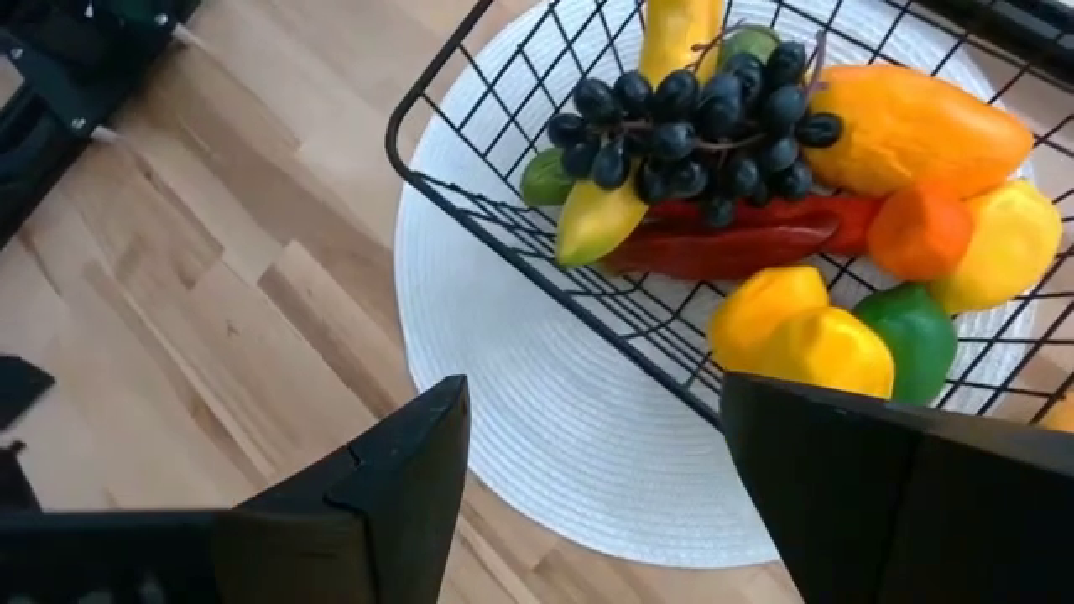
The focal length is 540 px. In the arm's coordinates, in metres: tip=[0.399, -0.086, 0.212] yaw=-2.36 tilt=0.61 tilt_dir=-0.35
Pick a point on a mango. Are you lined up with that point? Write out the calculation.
Mango: at (915, 124)
Where the gripper would land if lowered vertically: (671, 402)
Error right in the image ≈ 0.120 m
Error up in the image ≈ 0.126 m
Image right, in the arm's axes = (cos(yaw), sin(yaw)) = (cos(-2.36), sin(-2.36)) = (-0.710, -0.704)
Image up, in the arm's axes = (-sin(yaw), cos(yaw)) = (0.704, -0.710)
Move = error right * image right + error up * image up = 0.120 * (-0.710, -0.704) + 0.126 * (0.704, -0.710) = (0.004, -0.174) m
New position = tip + move = (0.399, -0.086) + (0.004, -0.174) = (0.403, -0.260) m
Distance to move = sqrt(0.004^2 + (-0.174)^2) = 0.174 m
Lined up (within 0.02 m)? 0.174 >= 0.02, so no
